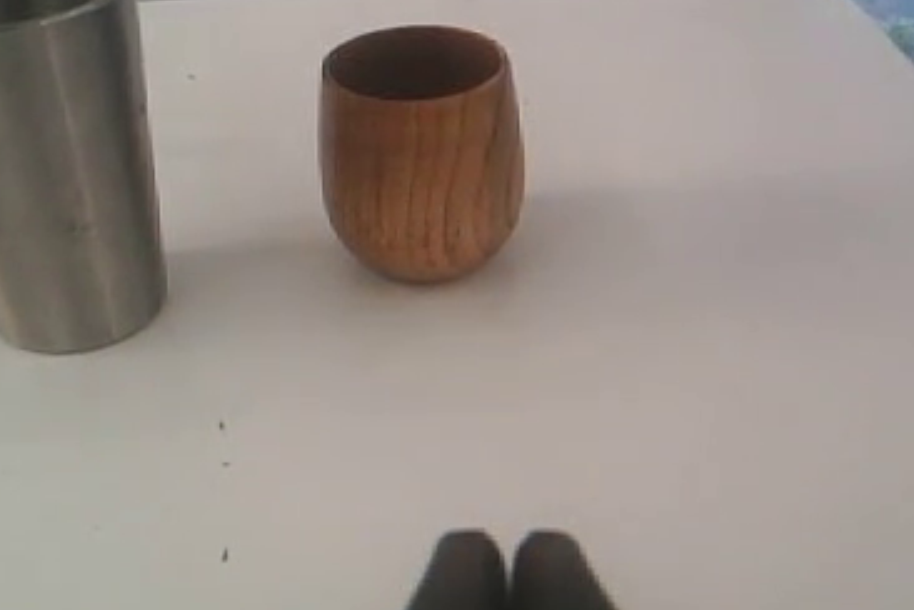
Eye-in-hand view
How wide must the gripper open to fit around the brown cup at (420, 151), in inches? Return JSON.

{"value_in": 2.9}

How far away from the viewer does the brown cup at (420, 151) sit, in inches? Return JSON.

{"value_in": 17.1}

